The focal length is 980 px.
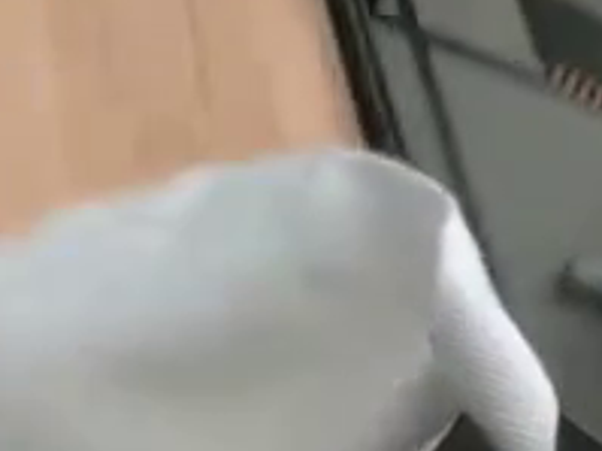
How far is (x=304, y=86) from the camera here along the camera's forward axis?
0.635m

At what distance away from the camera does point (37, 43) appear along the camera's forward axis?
52.4cm

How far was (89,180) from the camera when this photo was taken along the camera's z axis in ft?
1.629

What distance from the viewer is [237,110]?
1.924 ft

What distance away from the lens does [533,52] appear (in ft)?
8.617

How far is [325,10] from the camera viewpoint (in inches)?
27.30

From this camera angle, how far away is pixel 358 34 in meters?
0.679
